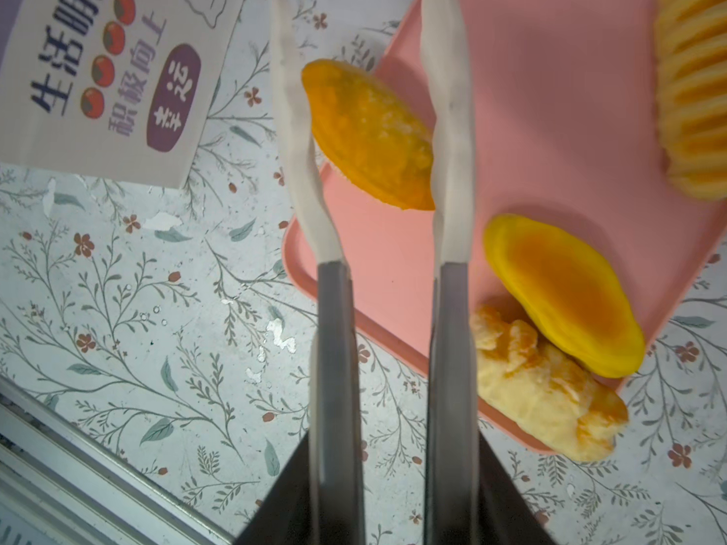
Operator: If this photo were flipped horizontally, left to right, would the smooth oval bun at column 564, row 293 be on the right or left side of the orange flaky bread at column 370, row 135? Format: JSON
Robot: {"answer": "left"}
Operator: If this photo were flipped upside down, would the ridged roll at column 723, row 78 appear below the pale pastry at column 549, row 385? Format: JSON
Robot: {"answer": "yes"}
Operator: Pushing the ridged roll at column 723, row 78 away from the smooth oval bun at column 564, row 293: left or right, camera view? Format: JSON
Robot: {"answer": "right"}
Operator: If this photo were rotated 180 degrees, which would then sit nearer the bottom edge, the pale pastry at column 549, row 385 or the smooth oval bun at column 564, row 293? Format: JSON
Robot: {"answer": "the smooth oval bun"}
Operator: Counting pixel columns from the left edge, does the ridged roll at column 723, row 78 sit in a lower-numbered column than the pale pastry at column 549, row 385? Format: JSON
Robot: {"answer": "no"}
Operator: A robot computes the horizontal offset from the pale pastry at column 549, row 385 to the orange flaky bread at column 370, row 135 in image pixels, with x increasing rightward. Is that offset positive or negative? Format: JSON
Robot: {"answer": "negative"}
